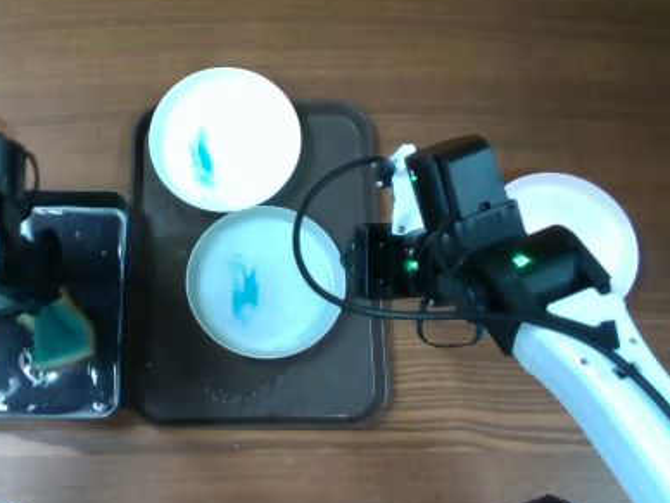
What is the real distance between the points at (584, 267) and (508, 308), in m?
0.06
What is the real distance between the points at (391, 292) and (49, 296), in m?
0.35
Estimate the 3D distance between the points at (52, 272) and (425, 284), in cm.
37.3
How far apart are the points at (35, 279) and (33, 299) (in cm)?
2.7
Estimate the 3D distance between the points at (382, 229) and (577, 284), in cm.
20.2
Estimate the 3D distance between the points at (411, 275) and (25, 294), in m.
0.38
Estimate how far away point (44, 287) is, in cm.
79.7
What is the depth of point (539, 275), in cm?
51.6
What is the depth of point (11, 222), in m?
0.66
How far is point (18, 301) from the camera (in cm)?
79.4
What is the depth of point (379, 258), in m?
0.68
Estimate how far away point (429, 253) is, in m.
0.65
